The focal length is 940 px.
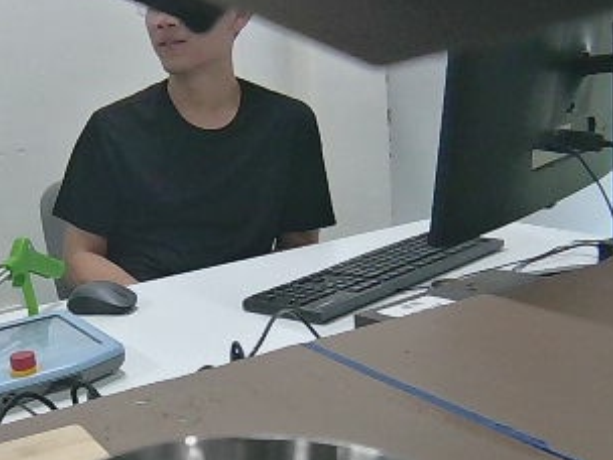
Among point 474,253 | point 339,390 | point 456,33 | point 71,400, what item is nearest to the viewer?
point 456,33

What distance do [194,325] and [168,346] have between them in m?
0.085

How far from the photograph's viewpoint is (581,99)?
1.168 meters

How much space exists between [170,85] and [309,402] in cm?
118.6

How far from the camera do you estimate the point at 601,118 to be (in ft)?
4.014

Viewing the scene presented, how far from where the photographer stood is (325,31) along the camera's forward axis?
0.342 feet

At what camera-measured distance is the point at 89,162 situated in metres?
1.757

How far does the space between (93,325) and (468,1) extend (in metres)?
1.221

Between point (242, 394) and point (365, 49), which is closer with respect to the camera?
point (365, 49)

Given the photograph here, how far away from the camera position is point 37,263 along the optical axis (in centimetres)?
129.4

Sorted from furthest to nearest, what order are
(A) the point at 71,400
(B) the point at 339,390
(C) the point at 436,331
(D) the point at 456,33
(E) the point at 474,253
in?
(E) the point at 474,253 > (A) the point at 71,400 > (C) the point at 436,331 > (B) the point at 339,390 > (D) the point at 456,33

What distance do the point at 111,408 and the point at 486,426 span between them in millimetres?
269

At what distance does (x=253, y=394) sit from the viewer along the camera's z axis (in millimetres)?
700

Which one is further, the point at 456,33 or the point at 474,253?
the point at 474,253

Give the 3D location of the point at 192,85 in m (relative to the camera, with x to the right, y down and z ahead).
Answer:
(-0.208, -0.262, 1.726)

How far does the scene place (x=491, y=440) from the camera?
0.603 m

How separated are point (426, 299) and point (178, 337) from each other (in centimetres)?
33.0

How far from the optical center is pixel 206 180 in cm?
174.6

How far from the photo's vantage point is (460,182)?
97.3 cm

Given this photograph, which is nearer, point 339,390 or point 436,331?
point 339,390

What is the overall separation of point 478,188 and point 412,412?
0.407 meters

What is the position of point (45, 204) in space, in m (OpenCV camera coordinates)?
(-0.533, -0.054, 1.885)

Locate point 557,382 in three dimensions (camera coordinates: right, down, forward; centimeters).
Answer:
(17.8, 11.0, 69.3)
